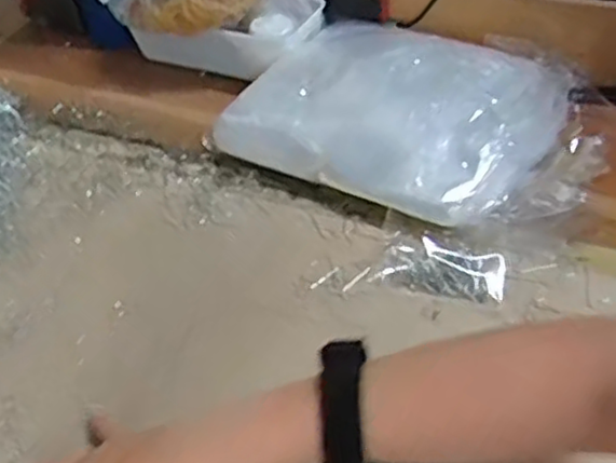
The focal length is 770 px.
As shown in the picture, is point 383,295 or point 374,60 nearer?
point 383,295

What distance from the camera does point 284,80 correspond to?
672mm

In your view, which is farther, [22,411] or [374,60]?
[374,60]

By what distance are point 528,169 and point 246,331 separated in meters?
0.255

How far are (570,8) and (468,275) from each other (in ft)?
0.837

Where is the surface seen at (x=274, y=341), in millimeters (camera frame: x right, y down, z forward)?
(-24, 78, 551)

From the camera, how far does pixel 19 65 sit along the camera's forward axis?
0.848m

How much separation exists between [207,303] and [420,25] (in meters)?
0.345

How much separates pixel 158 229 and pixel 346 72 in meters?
0.212

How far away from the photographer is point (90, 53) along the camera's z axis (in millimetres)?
842

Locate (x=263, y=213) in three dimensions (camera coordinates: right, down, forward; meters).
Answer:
(-0.037, -0.015, 0.643)

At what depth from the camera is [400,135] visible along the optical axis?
0.608m

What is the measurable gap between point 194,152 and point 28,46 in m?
0.306

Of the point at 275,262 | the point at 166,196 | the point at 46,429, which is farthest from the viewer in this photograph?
the point at 166,196

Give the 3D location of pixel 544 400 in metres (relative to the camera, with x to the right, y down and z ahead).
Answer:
(0.108, 0.078, 0.354)

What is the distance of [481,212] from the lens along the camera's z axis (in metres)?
0.576

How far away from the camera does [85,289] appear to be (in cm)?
60.5

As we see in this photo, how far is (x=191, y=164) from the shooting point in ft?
2.266

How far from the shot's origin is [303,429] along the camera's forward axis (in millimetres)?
391

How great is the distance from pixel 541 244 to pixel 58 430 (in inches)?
14.38

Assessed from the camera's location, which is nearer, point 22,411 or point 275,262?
point 22,411

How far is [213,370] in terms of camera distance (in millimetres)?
541

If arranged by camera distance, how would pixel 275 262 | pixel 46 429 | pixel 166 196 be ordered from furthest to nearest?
pixel 166 196, pixel 275 262, pixel 46 429
